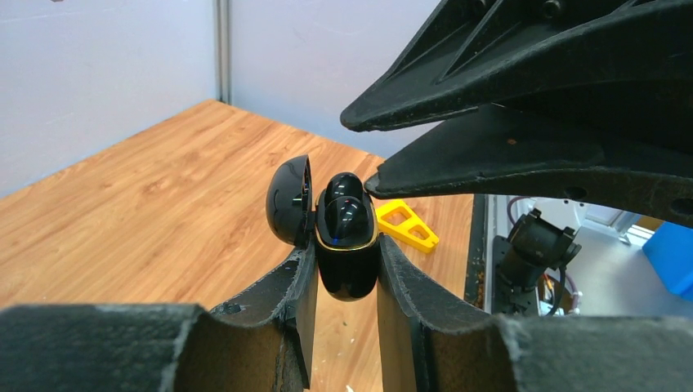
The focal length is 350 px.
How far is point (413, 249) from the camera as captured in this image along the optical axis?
2.022 feet

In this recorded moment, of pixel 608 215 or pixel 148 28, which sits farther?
pixel 608 215

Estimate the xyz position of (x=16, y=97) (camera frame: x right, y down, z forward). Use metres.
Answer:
(-0.487, -0.147, 0.507)

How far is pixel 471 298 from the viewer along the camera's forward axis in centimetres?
55.7

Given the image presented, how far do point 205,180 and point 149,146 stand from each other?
0.159 m

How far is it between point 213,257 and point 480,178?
1.545 feet

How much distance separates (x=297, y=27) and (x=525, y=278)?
70.3 cm

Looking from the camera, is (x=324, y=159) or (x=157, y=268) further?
(x=324, y=159)

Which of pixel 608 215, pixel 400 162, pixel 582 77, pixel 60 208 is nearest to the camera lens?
pixel 582 77

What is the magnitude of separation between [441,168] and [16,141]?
0.669 meters

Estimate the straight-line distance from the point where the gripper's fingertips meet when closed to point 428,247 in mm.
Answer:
482

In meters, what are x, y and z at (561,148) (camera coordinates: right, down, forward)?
(0.075, -0.018, 0.125)

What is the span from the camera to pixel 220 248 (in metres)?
0.535

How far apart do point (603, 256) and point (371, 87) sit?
0.772 meters

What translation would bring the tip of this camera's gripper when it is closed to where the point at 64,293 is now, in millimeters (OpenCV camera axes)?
(-355, 99, 282)

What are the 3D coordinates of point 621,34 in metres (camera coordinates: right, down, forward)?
(0.070, -0.043, 0.091)

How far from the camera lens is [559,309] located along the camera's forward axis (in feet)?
1.867

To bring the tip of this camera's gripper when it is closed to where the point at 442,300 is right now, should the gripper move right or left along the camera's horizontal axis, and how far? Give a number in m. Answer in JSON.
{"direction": "right", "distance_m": 0.022}

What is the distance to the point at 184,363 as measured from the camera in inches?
1.23

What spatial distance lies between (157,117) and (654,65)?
0.862 meters

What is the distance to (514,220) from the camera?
2.441 ft

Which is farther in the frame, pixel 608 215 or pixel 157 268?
pixel 608 215

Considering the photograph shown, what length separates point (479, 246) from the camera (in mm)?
660

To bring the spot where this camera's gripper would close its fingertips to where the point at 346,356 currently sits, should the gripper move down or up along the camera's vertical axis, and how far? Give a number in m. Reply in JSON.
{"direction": "down", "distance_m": 0.179}

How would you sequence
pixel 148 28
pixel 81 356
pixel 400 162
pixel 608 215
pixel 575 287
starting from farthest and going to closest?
1. pixel 608 215
2. pixel 148 28
3. pixel 575 287
4. pixel 400 162
5. pixel 81 356

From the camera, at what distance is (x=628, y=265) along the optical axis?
0.697 metres

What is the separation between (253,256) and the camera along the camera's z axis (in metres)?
0.538
